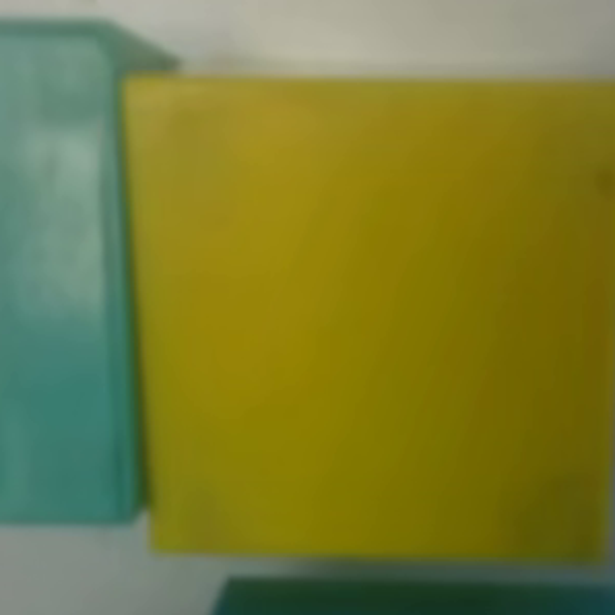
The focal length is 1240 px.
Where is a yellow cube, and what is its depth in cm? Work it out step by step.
Position in the image: (382, 263)
Edges: (375, 556), (380, 81)
Apparent size = √((380 - 375)² + (556 - 81)²) = 475 px
Physical size ≈ 3.8 cm
Distance = focal length · physical size / apparent size = 1240 · 3.8 / 475 = 9.9 cm
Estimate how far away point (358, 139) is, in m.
0.096
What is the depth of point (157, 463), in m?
0.102
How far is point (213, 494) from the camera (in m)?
0.103
